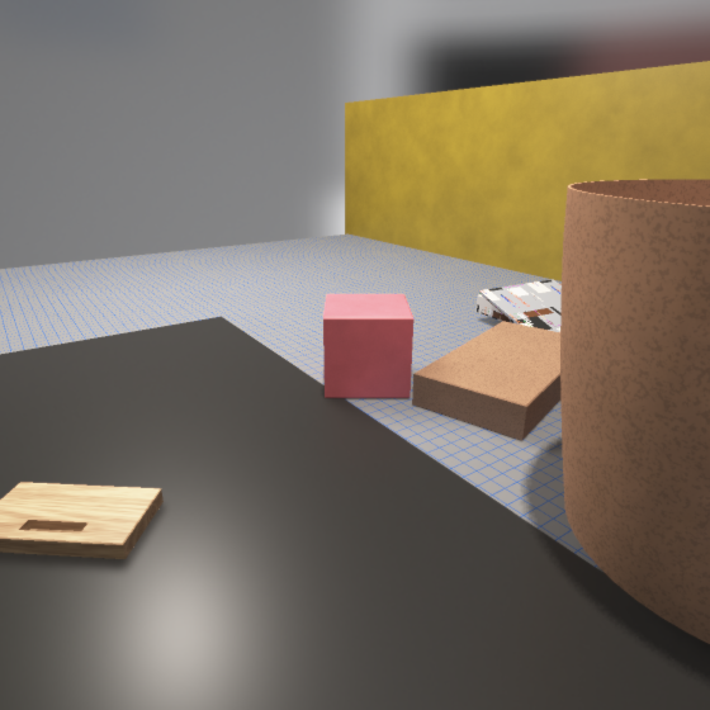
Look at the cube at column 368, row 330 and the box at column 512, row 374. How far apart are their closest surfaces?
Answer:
About 6mm
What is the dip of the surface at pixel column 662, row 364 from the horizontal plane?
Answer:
About 83°
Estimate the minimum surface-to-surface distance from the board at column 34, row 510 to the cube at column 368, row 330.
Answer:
About 142mm
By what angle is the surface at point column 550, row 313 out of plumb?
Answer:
About 72°
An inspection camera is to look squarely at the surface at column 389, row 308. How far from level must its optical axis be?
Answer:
About 90°
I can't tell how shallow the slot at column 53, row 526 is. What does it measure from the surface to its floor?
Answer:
About 5mm
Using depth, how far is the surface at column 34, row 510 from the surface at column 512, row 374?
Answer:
About 291mm
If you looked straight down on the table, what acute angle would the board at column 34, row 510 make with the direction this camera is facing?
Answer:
About 86°
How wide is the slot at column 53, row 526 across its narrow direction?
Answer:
About 7mm
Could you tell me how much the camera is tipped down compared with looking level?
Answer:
About 21°
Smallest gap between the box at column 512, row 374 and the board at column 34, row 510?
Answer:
About 178mm
